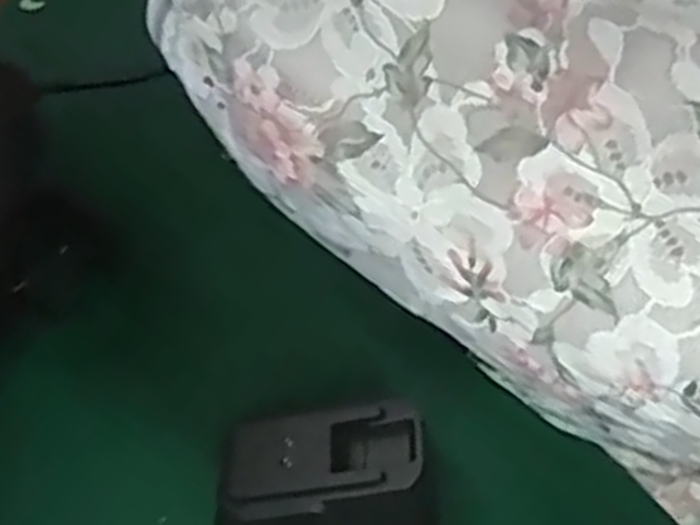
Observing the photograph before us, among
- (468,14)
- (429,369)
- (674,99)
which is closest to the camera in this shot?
(674,99)

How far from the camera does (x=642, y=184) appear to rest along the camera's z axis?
196 mm

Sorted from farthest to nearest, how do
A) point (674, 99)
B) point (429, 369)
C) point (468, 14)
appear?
point (429, 369), point (468, 14), point (674, 99)

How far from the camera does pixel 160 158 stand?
1.125ft

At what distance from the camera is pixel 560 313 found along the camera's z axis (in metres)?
0.206

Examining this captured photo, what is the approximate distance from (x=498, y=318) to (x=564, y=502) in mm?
116

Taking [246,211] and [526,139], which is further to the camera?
[246,211]

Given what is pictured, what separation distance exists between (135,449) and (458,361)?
0.378 ft

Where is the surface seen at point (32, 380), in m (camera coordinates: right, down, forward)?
(-0.109, 0.040, 0.319)

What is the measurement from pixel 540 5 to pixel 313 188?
0.067 metres

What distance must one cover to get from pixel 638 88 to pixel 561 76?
1.7cm

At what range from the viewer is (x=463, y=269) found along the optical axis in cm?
21.9

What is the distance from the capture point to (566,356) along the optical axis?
0.691 ft

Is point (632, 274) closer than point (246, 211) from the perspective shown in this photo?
Yes

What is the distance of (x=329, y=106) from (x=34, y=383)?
16.2cm

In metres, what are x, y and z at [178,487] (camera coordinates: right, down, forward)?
(-0.057, 0.075, 0.314)

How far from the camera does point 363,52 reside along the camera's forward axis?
0.714 feet

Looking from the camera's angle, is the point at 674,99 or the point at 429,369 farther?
the point at 429,369

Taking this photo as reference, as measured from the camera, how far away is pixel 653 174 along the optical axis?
19.4cm

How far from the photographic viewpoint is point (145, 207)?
340 mm

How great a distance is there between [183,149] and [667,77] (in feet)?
0.645

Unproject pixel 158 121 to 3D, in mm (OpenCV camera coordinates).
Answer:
(-70, -51, 344)

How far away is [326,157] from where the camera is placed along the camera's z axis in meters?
0.224
